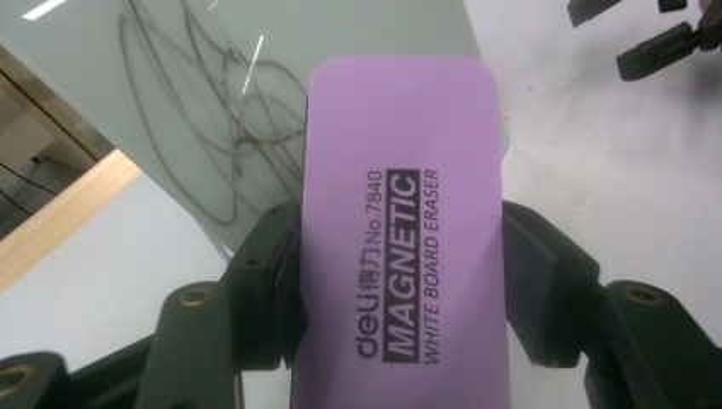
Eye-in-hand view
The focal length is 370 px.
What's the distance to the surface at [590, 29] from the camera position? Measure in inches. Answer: Roughly 15.3 inches.
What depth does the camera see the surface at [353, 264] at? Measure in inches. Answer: It's 3.0 inches away.
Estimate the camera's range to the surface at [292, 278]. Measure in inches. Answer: Looks like 2.9 inches.
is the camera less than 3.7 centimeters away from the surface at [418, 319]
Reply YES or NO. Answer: NO
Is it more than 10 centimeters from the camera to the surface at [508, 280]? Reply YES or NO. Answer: NO
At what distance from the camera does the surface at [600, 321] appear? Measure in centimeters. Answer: About 6.5 centimeters.
